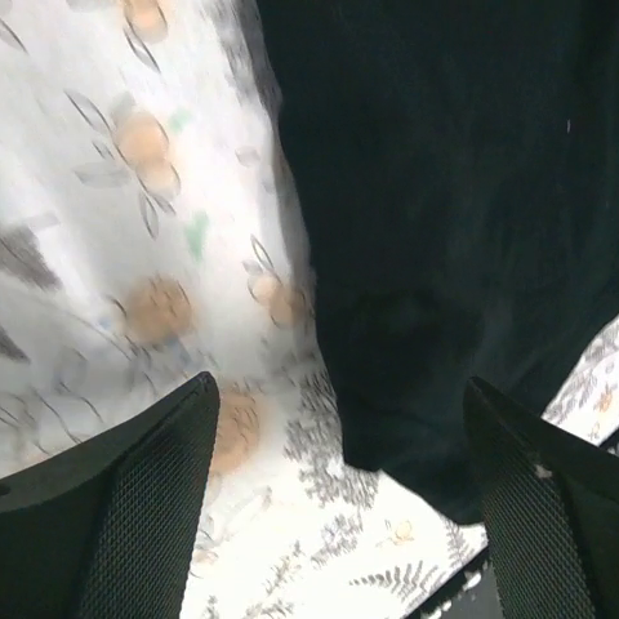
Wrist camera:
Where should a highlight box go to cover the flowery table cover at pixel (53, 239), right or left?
Left.
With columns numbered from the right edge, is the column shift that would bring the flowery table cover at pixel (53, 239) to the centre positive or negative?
Negative.
